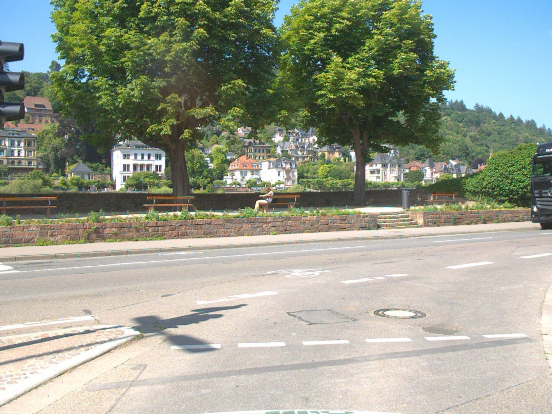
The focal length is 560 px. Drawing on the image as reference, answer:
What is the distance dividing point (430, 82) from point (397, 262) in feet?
72.3

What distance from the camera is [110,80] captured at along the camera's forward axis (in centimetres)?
2893

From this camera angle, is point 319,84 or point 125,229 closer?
point 125,229

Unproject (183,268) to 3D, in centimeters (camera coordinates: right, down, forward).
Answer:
(-199, 125, 1197)

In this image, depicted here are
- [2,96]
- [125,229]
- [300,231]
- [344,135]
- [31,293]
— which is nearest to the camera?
[2,96]

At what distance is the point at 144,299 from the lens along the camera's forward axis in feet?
28.0

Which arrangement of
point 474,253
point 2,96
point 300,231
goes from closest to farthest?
1. point 2,96
2. point 474,253
3. point 300,231

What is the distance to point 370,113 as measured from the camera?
31490 mm

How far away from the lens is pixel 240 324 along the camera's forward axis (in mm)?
6865

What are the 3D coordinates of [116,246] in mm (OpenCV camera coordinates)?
(-5104, 1206, 17830)

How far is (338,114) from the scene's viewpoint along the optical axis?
34.2 meters

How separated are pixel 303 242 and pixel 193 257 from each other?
239 inches

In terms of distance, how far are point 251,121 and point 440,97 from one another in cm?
1153

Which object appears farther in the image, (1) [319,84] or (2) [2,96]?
(1) [319,84]

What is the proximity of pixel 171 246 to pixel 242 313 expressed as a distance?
10511 mm

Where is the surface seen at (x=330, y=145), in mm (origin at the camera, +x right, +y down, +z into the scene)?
(3828, -4173, 39263)

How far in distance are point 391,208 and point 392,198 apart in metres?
6.87

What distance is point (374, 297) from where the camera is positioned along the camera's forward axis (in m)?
8.57

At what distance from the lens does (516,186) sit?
106 ft

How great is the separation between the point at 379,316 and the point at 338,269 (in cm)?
450

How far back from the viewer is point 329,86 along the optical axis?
29.5 m

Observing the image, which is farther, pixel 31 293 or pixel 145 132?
pixel 145 132

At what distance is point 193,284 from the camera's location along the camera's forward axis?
32.3 feet
